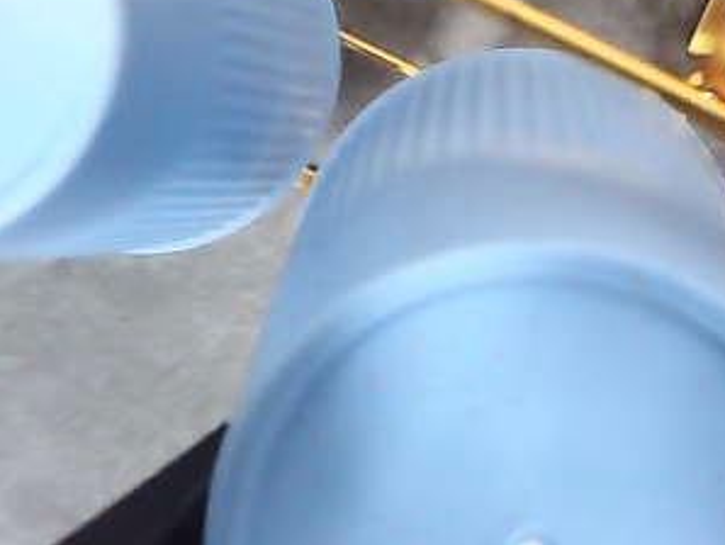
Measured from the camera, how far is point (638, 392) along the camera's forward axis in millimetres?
89

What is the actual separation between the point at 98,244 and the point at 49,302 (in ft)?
0.437

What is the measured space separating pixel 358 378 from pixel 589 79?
56mm

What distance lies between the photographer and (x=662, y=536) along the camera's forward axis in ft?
0.300

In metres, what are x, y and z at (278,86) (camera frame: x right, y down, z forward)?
(-0.014, -0.031, 0.184)

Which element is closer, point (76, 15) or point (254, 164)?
point (76, 15)

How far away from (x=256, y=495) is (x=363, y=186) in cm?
3.4

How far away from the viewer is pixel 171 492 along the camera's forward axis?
10.8 centimetres

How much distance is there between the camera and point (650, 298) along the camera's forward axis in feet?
0.285

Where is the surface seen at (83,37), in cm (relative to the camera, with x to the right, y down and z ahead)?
(-3.1, -2.6, 12.7)

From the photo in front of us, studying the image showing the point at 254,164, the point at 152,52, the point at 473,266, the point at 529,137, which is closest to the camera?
the point at 473,266

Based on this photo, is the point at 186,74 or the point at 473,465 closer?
the point at 473,465

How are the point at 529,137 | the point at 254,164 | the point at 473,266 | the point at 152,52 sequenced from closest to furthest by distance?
the point at 473,266, the point at 529,137, the point at 152,52, the point at 254,164

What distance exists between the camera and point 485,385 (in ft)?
0.293

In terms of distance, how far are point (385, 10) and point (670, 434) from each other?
19.0 cm

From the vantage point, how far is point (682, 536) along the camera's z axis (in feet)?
0.299

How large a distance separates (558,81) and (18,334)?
0.675 feet

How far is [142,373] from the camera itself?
11.58 inches

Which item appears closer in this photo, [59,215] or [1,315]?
[59,215]

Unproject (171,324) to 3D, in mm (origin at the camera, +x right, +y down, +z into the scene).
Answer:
(-48, 13, 290)

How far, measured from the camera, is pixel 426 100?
12.6 cm

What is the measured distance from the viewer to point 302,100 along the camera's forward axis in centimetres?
20.3
